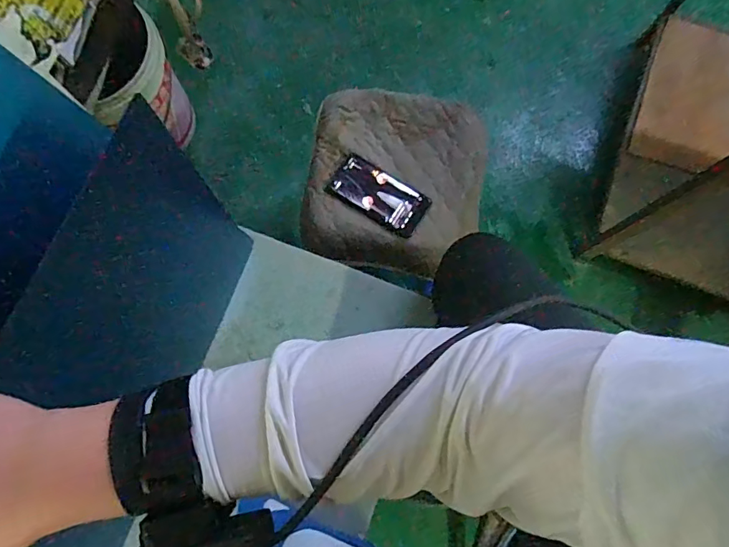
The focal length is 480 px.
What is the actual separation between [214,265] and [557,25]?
1253mm

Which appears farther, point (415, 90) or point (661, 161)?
point (415, 90)

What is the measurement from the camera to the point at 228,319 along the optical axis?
27.40 inches

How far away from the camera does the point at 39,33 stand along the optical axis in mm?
415

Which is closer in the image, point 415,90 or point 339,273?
point 339,273

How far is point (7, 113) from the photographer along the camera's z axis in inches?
15.60

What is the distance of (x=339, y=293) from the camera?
2.330 feet

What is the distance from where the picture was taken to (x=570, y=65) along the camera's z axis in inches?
55.24

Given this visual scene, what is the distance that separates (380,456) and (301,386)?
5.2cm

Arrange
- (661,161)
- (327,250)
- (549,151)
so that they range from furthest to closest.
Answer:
(549,151), (661,161), (327,250)

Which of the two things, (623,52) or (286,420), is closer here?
(286,420)

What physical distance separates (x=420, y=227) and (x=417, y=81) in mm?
801

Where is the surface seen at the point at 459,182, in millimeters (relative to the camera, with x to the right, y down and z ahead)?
(163, -156, 819)

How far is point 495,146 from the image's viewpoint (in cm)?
140.2

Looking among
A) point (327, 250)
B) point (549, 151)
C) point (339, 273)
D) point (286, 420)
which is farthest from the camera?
point (549, 151)

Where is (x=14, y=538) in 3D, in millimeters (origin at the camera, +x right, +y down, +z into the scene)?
(-178, 135, 242)

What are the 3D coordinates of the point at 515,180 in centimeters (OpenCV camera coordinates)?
(44.8, -27.4, 141.4)

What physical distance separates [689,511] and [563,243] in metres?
1.283

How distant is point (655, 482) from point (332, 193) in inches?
27.38

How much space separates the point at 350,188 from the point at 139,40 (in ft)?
1.890

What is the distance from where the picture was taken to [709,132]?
4.634ft

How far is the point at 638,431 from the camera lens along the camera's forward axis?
164 mm

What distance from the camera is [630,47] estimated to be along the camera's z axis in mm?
1330
